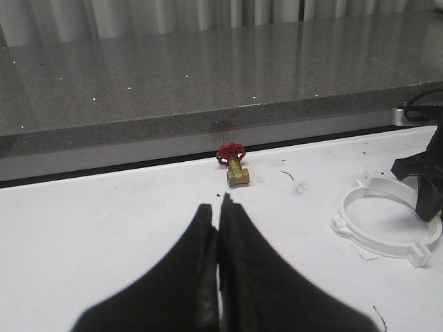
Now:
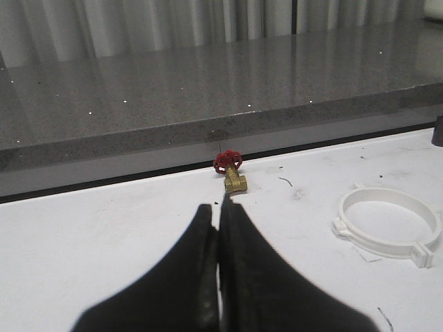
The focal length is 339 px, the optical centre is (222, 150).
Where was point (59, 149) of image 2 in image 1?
[63, 136]
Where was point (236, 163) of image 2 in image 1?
[239, 155]
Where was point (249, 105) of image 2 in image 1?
[254, 97]
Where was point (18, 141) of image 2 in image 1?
[22, 126]
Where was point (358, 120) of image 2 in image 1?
[362, 115]
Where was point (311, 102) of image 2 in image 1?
[316, 95]
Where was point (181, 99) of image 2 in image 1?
[186, 88]
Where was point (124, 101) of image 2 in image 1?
[128, 88]
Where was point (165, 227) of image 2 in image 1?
[167, 217]
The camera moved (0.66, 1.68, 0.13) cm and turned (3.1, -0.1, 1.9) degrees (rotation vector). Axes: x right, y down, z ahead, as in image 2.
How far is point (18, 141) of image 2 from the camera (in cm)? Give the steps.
In image 1: (22, 126)
Lens distortion: small
Without the rotation = (22, 126) rotated by (-3.1, 0.1, -1.9) degrees = (23, 151)
Shift in y = 151 - 141 = 10 px
Pixels from centre = 151 - 150 = 1 px
Depth = (focal length × move down - pixels from centre × move ahead) / shift = (339 × 1.68 - 1 × 0.13) / 10 = (569.52 - 0.13) / 10 = 569.39 / 10 = 56.9 cm
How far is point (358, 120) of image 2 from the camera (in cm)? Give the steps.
In image 1: (362, 115)
Lens distortion: small
Without the rotation = (362, 115) rotated by (-3.1, 0.1, -1.9) degrees = (361, 129)
Shift in y = 129 - 120 = 9 px, too small to triangulate
Depth by eye ≈ 65.1 cm
